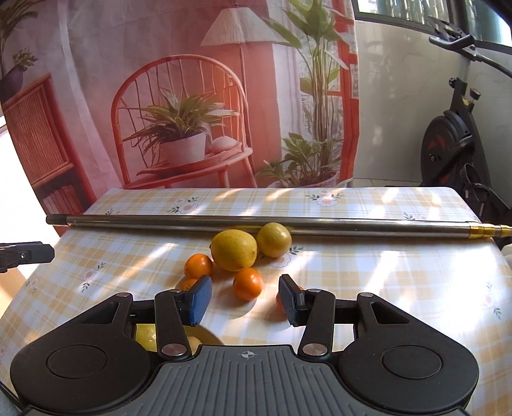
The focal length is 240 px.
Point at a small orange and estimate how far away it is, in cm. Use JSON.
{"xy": [248, 283], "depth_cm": 27.2}
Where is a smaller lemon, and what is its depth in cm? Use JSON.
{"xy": [274, 240], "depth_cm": 31.3}
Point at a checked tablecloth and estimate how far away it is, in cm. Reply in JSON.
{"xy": [384, 287], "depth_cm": 26.0}
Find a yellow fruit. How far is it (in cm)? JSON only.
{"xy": [144, 337], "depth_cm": 20.4}
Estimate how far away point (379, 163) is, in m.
1.28
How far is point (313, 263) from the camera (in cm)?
31.5
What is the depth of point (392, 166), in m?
1.26
